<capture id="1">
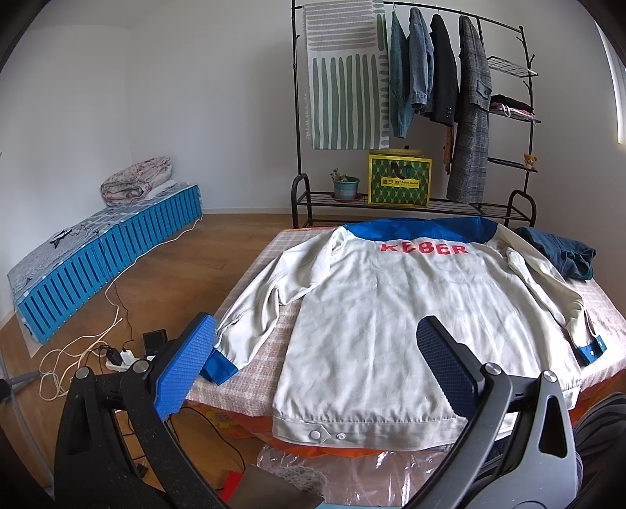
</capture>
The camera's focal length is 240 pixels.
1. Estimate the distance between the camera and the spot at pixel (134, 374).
6.2 cm
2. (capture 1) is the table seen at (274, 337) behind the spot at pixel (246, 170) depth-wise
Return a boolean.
false
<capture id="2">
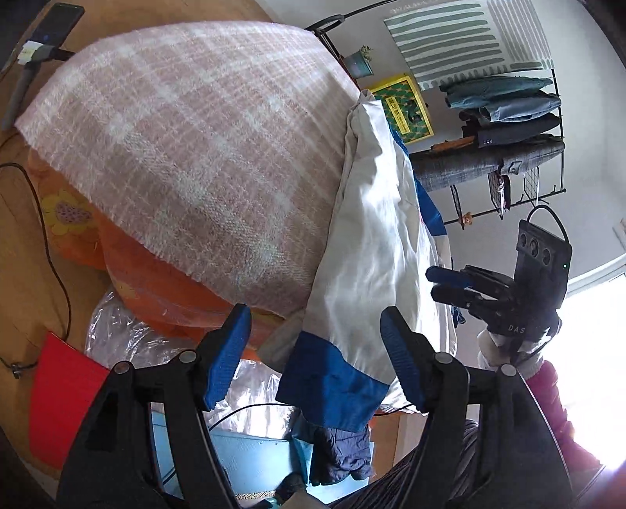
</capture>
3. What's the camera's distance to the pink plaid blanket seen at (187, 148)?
10.4 cm
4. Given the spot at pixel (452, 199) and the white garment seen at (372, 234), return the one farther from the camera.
the spot at pixel (452, 199)
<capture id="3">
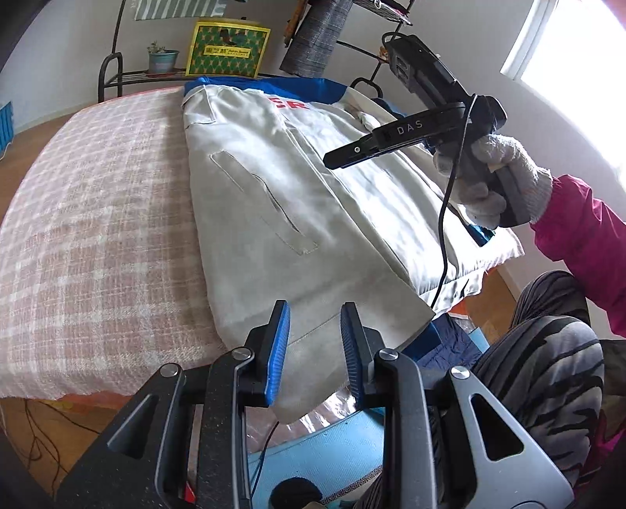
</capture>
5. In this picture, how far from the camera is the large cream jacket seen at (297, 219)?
22.0 cm
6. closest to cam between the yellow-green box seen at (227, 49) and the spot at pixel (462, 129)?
the spot at pixel (462, 129)
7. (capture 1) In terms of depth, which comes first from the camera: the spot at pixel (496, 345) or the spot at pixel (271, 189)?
the spot at pixel (496, 345)
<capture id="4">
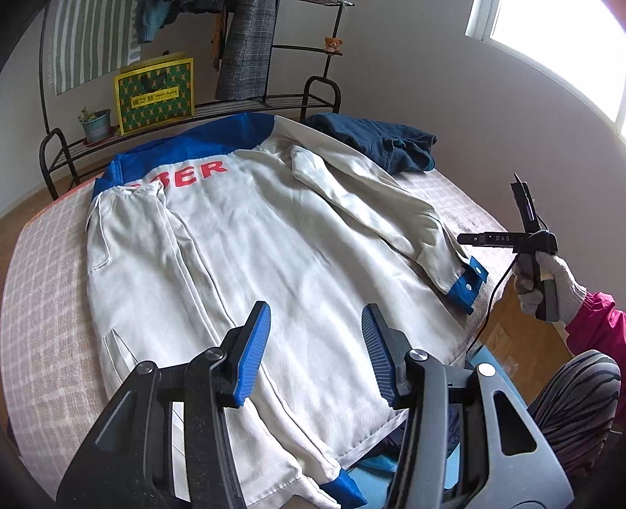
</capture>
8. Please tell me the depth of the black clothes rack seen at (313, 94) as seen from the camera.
130.6 cm
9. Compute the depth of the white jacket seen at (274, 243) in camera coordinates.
33.2 cm
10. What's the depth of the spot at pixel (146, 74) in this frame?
56.3 cm
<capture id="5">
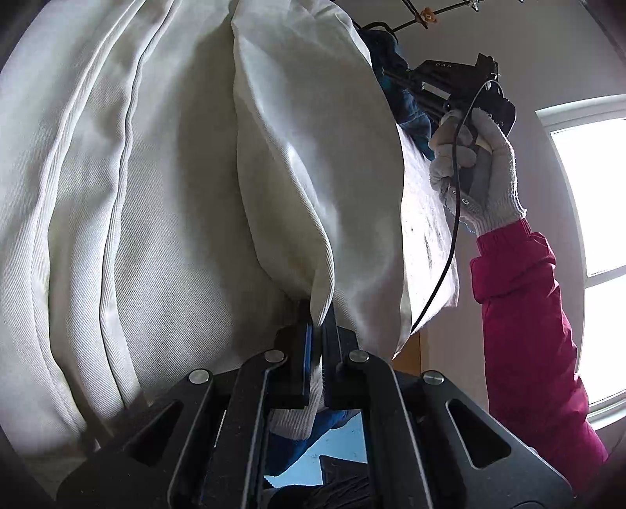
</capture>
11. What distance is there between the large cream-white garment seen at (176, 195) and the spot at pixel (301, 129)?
11.1 cm
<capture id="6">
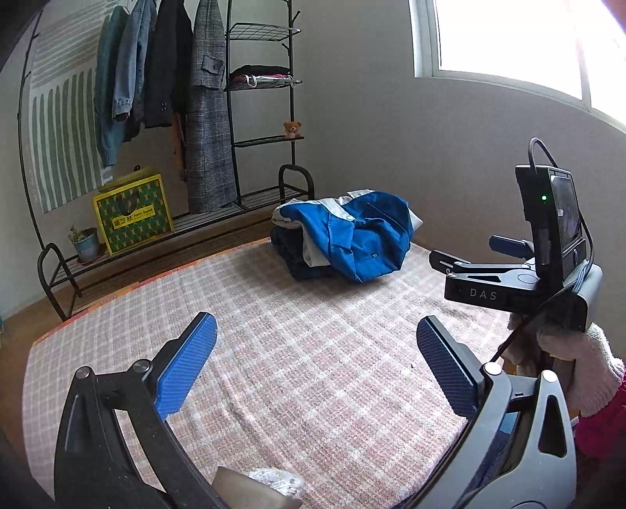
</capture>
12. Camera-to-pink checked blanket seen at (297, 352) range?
35.8 cm
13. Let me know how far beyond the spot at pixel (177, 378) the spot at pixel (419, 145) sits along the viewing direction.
99.0 cm
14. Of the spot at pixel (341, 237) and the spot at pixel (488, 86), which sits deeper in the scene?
the spot at pixel (488, 86)
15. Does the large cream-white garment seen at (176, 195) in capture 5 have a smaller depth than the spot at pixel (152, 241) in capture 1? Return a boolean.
true
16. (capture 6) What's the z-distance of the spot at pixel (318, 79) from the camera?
139.5 cm
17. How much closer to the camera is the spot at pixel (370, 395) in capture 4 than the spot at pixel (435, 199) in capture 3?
18.1 cm
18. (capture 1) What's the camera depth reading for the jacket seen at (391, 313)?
41.7 cm
